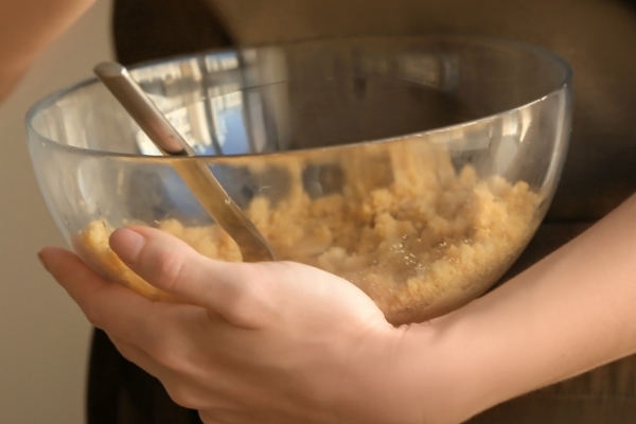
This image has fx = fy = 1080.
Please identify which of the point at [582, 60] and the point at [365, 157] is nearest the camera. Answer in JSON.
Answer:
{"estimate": "point at [365, 157]"}
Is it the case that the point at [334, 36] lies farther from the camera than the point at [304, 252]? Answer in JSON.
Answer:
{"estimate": true}
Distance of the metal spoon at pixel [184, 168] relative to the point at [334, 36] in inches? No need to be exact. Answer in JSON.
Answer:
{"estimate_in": 9}
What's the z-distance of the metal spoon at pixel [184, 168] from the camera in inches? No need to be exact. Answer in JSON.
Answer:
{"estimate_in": 17}
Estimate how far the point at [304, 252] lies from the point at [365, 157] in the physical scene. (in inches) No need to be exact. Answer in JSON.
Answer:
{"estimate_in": 3}
